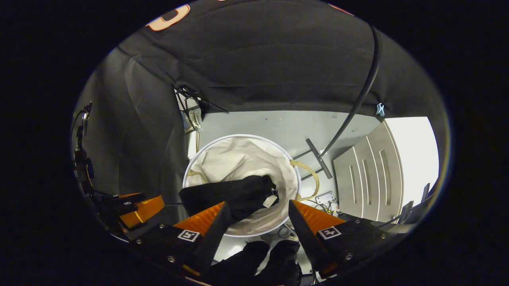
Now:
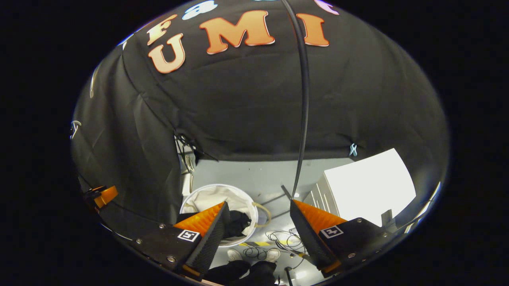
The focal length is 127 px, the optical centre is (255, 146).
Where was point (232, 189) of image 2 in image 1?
[256, 141]
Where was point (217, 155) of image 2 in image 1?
[227, 106]
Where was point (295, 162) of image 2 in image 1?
[319, 112]
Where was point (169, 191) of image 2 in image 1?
[172, 156]
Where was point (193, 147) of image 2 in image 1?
[198, 99]
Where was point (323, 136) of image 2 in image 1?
[353, 88]
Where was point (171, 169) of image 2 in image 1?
[173, 128]
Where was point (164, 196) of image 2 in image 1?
[167, 163]
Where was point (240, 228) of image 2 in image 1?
[261, 198]
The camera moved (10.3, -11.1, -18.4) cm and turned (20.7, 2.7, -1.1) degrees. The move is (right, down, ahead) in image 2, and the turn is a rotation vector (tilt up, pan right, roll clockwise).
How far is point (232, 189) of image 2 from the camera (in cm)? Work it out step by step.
In image 1: (256, 141)
Lens distortion: too large to triangulate
Depth by eye ≈ 58.0 cm
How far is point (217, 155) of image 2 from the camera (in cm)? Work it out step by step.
In image 1: (227, 106)
Lens distortion: too large to triangulate
Depth by eye ≈ 134.8 cm
